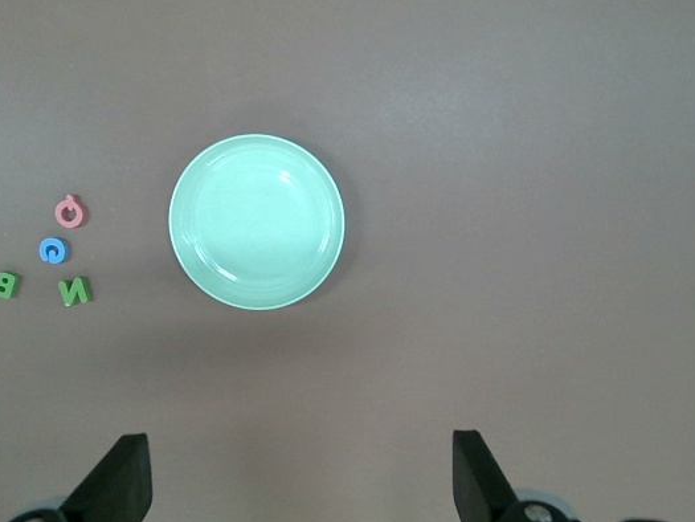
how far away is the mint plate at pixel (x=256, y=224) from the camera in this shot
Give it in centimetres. Roughly 59.6 cm.
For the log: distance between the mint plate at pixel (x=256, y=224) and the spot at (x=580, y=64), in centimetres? Roughly 40.8 cm in a straight line.
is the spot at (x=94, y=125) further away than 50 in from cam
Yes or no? no
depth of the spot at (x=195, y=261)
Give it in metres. Estimated at 0.592 m.
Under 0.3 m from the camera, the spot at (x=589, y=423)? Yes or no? no
